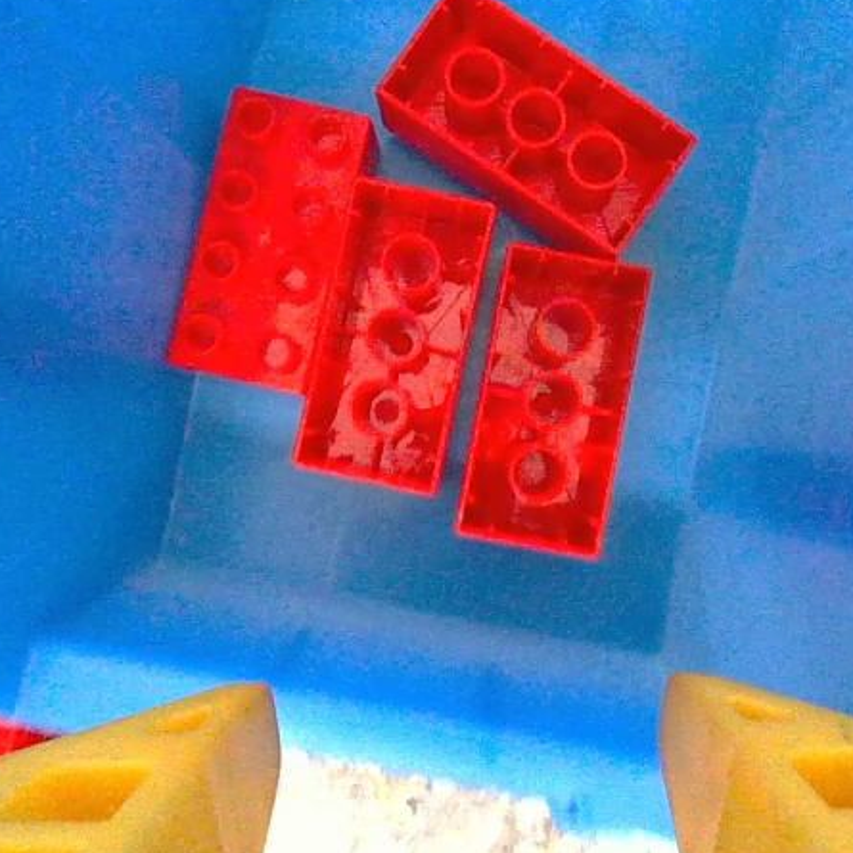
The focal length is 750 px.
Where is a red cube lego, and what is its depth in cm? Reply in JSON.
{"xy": [397, 321], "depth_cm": 16.7}
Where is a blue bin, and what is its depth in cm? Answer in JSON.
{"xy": [87, 531], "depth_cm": 14.3}
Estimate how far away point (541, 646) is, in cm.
18.1
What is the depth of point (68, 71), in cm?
10.9
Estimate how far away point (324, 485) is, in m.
0.184
